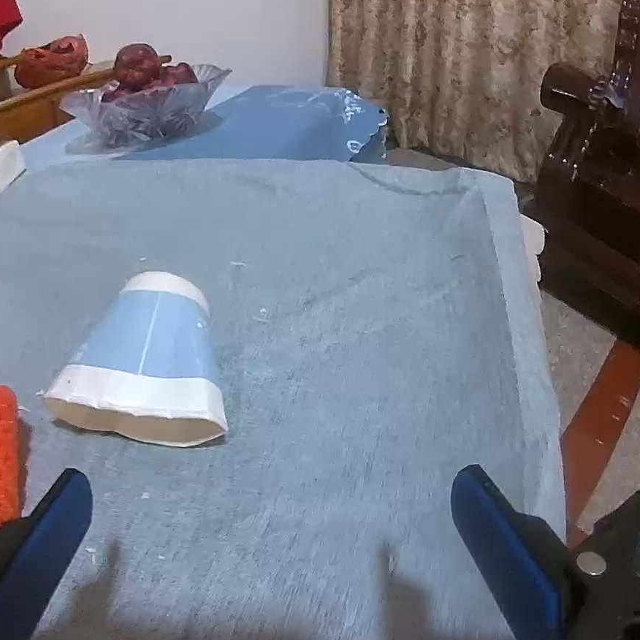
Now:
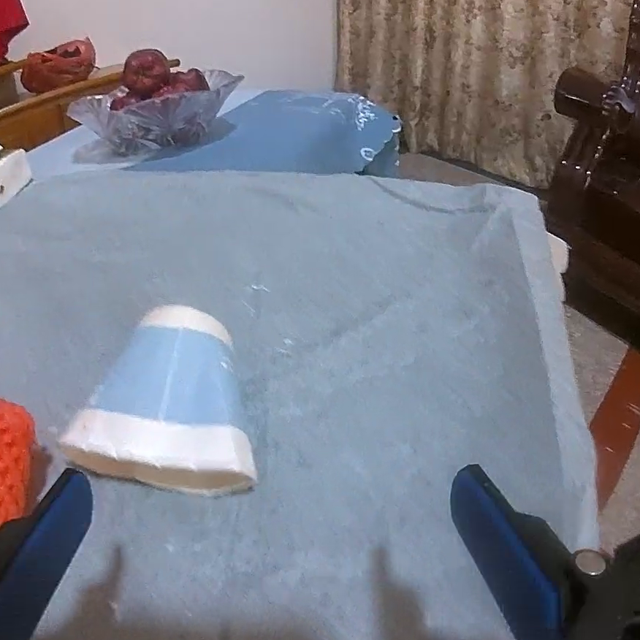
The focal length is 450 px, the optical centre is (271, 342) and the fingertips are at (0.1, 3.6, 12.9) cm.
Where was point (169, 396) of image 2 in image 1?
[148, 352]
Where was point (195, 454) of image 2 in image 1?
[171, 404]
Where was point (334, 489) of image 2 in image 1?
[305, 443]
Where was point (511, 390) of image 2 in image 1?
[477, 354]
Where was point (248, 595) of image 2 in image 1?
[218, 539]
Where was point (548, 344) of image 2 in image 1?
[513, 311]
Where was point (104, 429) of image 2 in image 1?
[86, 382]
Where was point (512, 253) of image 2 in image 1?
[482, 230]
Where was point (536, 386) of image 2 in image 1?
[501, 349]
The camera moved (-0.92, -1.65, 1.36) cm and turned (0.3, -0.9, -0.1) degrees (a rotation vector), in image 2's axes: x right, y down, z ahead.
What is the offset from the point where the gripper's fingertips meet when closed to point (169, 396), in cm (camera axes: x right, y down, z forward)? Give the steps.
In image 1: (148, 352)
Lens distortion: small
Corrected for the turn = (148, 352) rotated by (-0.3, 0.9, 0.1) degrees = (156, 354)
Parallax in y = 354 − 396 = -42 px
Pixels from centre = 354 − 342 = 12 px
Depth = (focal length × move down − pixels from centre × move ahead) ÷ parallax = (450 × (-1.65) − 12 × 1.36) ÷ (-42) = (-742.5 − 16.32) ÷ (-42) = -758.82 ÷ (-42) = 18.1 cm
Right of the camera = (x − centre x) × depth ÷ focal length = (169 − 271) × 18.1 ÷ 450 = -4.1 cm
Down from the camera = (y − centre y) × depth ÷ focal length = (396 − 342) × 18.1 ÷ 450 = 2.2 cm
From the fingertips = (right, down, depth) − fingertips = (-4.1, 2.2, 18.1) − (0.1, 3.6, 12.9) = (-4.2, -1.4, 5.2) cm
Between the fingers? no
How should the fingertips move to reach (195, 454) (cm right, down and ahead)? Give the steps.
In image 1: (171, 404)
Lens distortion: small
Corrected for the turn = (171, 404) rotated by (-0.3, 0.9, 0.1) degrees = (178, 406)
Parallax in y = 406 − 454 = -48 px
Pixels from centre = 406 − 342 = 64 px
Depth = (focal length × move down − pixels from centre × move ahead) ÷ parallax = (450 × (-1.65) − 64 × 1.36) ÷ (-48) = (-742.5 − 87.04) ÷ (-48) = -829.54 ÷ (-48) = 17.3 cm
Right of the camera = (x − centre x) × depth ÷ focal length = (195 − 271) × 17.3 ÷ 450 = -2.9 cm
Down from the camera = (y − centre y) × depth ÷ focal length = (454 − 342) × 17.3 ÷ 450 = 4.3 cm
From the fingertips = (right, down, depth) − fingertips = (-2.9, 4.3, 17.3) − (0.1, 3.6, 12.9) = (-3.0, 0.7, 4.4) cm
Between the fingers? no
